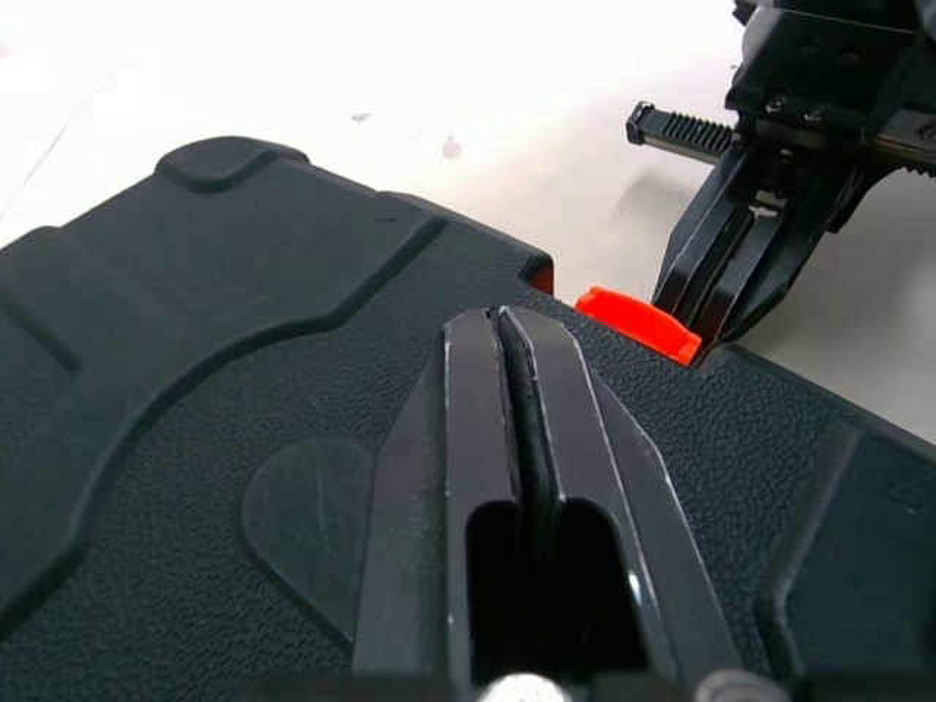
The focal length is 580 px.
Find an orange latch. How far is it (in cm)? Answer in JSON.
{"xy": [639, 323], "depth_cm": 13.8}
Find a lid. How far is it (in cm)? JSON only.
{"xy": [221, 380], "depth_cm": 11.6}
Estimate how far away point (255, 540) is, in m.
0.093
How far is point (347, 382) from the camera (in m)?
0.114
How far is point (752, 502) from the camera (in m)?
0.096
